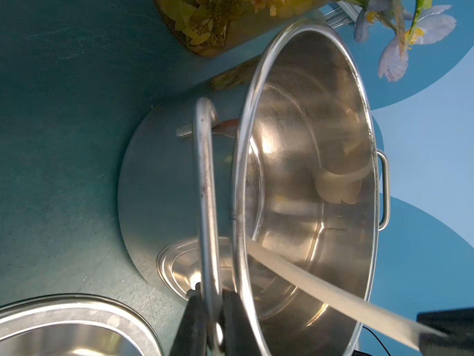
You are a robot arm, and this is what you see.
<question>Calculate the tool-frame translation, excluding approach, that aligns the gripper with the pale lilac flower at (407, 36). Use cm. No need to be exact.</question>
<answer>It's 16 centimetres right and 8 centimetres up.</answer>
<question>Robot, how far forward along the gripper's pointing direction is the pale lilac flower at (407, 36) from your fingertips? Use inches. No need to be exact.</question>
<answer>Close to 6 inches.</answer>
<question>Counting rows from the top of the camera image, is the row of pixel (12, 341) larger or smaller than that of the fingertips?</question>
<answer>The row number is larger for pixel (12, 341).</answer>
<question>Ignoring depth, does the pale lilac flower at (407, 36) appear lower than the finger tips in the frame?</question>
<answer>No.</answer>
